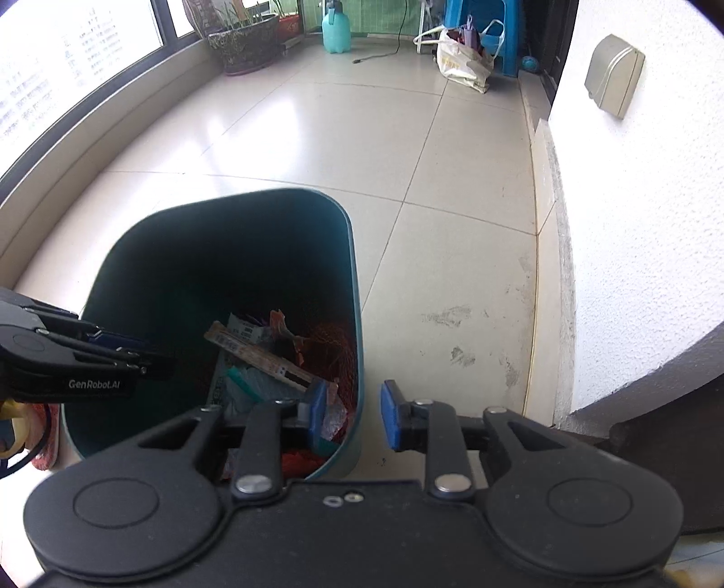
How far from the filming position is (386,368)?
51.3 cm

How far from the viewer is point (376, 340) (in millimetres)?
537

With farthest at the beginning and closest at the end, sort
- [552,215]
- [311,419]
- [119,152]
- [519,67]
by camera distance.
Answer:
1. [519,67]
2. [119,152]
3. [552,215]
4. [311,419]

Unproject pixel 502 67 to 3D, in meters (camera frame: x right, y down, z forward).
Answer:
(0.599, -1.071, 1.050)

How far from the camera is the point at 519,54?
1012 millimetres

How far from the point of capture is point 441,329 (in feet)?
1.796

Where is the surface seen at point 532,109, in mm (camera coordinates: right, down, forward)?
(586, -720, 888)

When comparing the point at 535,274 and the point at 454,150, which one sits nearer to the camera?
the point at 535,274

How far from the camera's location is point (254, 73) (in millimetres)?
1133

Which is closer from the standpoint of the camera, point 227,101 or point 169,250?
point 169,250

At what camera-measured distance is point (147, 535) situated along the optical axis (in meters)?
0.038

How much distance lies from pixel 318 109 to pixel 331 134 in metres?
0.179

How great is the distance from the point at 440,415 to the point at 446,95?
122.5cm

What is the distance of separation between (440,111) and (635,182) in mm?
796

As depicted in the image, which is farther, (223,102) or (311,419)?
(223,102)

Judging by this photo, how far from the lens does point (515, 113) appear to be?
927mm

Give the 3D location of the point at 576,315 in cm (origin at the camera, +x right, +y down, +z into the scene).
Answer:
(32.1, -0.5, 43.4)

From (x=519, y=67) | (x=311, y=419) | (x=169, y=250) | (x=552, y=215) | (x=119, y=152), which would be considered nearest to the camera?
(x=311, y=419)

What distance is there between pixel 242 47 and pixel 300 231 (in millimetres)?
1380

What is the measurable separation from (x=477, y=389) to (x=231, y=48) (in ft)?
5.075

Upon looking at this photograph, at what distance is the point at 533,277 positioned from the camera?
0.597m

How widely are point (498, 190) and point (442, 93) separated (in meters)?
0.554

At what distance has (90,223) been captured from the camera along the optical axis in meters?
0.719
